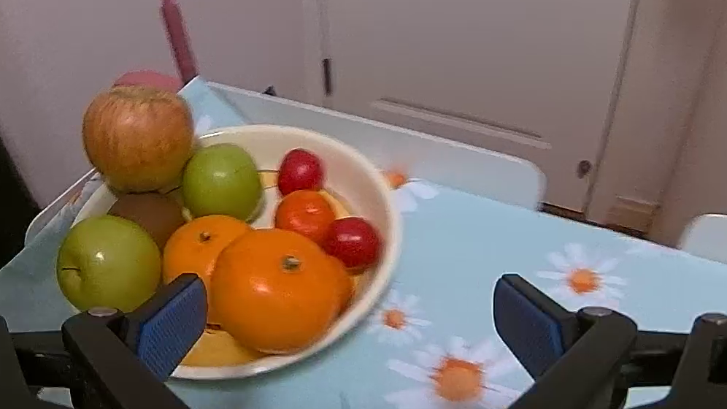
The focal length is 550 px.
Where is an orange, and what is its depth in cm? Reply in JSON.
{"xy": [275, 285], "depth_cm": 22.6}
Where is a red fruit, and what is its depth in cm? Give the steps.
Pixel: (352, 239)
Opposite edges: (331, 225), (377, 260)
Apparent size = √((377 - 331)² + (260 - 225)²) = 58 px
Actual size ≈ 3.1 cm
Distance = focal length · actual size / apparent size = 550 · 3.1 / 58 = 29.4 cm
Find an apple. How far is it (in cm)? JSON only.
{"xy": [109, 263], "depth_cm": 24.3}
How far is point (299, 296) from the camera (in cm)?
22.7
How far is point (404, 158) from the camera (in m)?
0.377
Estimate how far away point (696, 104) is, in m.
1.044
